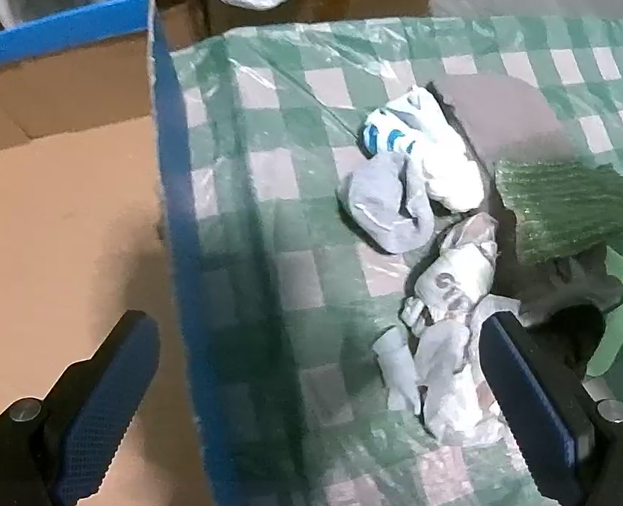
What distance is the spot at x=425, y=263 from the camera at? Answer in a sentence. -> The camera's distance to the spot at x=425, y=263 comes out to 29.6 centimeters.
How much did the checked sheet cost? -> Can't tell from the photo.
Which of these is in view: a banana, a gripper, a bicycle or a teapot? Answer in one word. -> Gripper
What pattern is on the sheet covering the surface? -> It has a green and white checked pattern.
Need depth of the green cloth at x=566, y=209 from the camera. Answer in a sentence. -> The green cloth at x=566, y=209 lies at roughly 25.0 centimeters from the camera.
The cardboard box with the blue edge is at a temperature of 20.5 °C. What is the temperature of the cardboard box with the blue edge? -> The cardboard box is at 20.5 °C.
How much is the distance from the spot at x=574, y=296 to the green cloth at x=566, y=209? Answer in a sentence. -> The estimated distance from the green cloth at x=566, y=209 to the spot at x=574, y=296 is 5.4 centimeters.
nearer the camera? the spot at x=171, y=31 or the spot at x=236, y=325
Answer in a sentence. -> Of the spot at x=171, y=31 and the spot at x=236, y=325, the shallower in depth is the spot at x=236, y=325.
